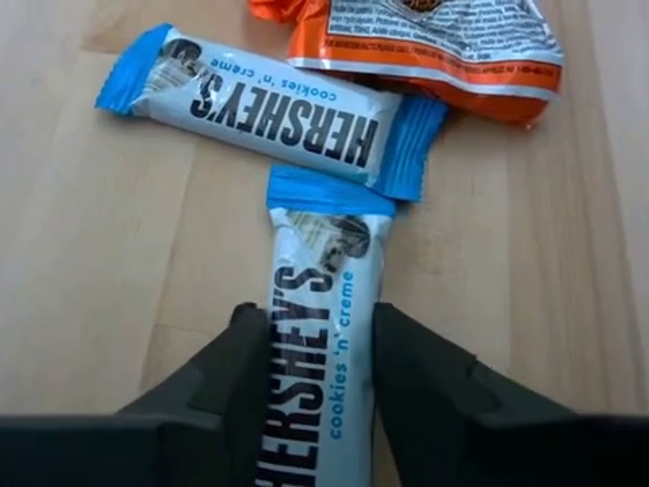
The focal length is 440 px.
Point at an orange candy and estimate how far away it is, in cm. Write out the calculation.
Location: (423, 48)
Opposite edges: (292, 62), (563, 62)
Apparent size = 563 - 292 = 271 px
Real size ≈ 7.2 cm
Depth = focal length × real size / apparent size = 440 × 7.2 / 271 = 11.7 cm
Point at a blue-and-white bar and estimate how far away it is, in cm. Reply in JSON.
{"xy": [313, 345], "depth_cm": 10.2}
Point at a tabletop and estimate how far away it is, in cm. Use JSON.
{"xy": [4, 257], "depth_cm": 11.5}
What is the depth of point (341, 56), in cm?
12.0
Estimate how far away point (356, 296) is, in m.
0.106
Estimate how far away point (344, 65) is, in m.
0.121
